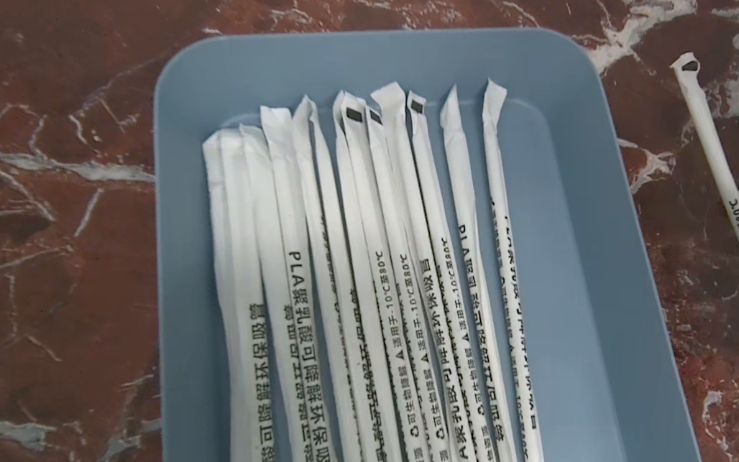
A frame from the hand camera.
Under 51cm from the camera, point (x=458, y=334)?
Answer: Yes
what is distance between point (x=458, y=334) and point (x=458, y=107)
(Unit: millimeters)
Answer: The distance is about 103mm.
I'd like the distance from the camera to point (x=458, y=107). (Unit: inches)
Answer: Close to 9.2in.
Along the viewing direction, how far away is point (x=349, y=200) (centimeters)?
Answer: Approximately 21.9cm.
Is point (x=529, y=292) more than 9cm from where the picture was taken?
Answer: Yes
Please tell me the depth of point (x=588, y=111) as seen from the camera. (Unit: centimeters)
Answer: I'd estimate 21.6cm.
